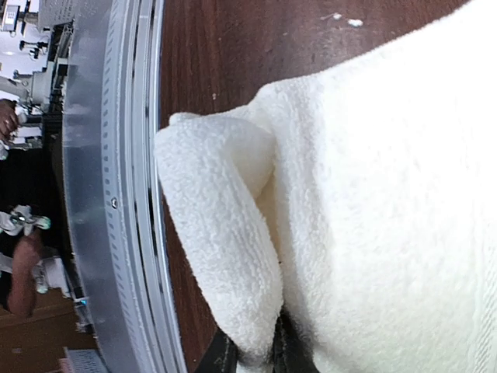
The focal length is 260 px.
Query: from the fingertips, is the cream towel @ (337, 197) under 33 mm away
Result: No.
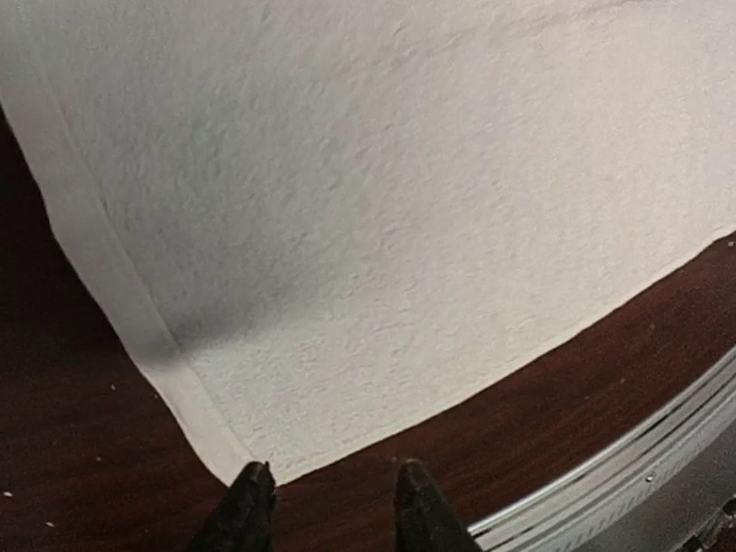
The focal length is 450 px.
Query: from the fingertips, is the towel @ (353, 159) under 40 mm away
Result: No.
